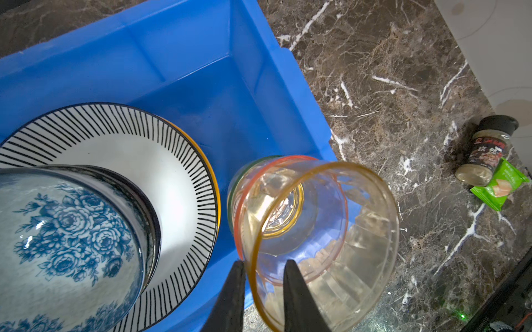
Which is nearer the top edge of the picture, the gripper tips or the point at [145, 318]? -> the gripper tips
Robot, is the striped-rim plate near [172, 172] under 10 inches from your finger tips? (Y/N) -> Y
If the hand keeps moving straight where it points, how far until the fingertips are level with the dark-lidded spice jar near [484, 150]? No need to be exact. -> 8 inches
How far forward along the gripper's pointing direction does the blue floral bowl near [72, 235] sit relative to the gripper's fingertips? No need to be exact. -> 2 inches
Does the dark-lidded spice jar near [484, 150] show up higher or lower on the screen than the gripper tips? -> higher
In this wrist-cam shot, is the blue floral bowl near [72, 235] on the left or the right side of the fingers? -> left
